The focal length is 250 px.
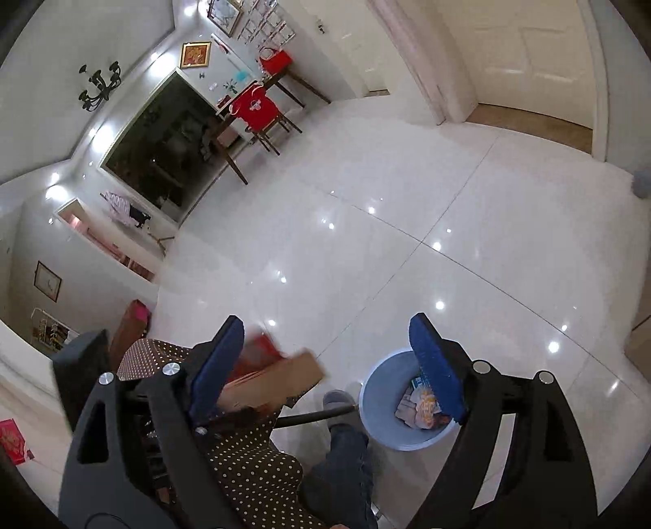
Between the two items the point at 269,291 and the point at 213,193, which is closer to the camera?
the point at 269,291

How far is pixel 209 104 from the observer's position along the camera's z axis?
11.456ft

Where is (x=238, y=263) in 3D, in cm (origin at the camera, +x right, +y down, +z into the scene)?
(-65.0, 7.2, 178.9)

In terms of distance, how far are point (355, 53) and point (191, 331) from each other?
2767 mm

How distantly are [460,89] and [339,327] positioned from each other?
1.422 meters

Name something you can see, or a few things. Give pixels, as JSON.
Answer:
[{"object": "dotted cushion", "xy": [252, 459]}]

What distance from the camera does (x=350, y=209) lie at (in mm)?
1360

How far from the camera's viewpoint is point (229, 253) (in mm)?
1968

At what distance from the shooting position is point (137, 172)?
11.626 ft

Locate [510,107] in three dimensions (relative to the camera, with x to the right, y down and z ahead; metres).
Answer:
(1.066, -0.846, 0.988)

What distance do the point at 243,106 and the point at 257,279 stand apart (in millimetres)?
1826

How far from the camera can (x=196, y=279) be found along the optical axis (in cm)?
215.3

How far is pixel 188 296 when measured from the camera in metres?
2.086

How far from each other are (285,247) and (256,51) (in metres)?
2.961

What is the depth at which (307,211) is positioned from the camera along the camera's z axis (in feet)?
5.230

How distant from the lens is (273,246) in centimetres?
161.1

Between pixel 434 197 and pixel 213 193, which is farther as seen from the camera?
pixel 213 193

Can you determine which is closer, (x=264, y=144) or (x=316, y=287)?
(x=316, y=287)
